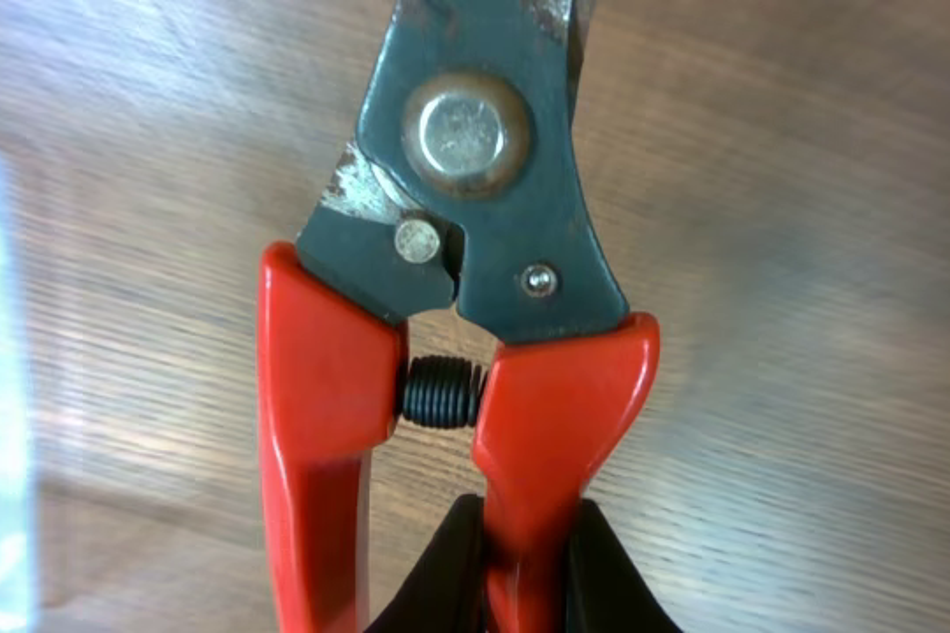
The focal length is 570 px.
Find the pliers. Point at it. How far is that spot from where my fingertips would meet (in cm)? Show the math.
Where the fingertips would meet: pixel (526, 524), depth ≈ 9.5 cm
Pliers: pixel (449, 222), depth ≈ 7.1 cm
Forward = object depth − fingertip depth = 7.1 − 9.5 = -2.4 cm
Right of the fingertips ≈ -1.0 cm
Down from the fingertips ≈ -4.6 cm
Straight-line distance = √(forward² + right² + down²) = √((-2.4)² + (-1.0)² + (-4.6)²) = 5.3 cm
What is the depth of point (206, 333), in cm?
15.8
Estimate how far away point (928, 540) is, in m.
0.168
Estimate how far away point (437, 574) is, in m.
0.066
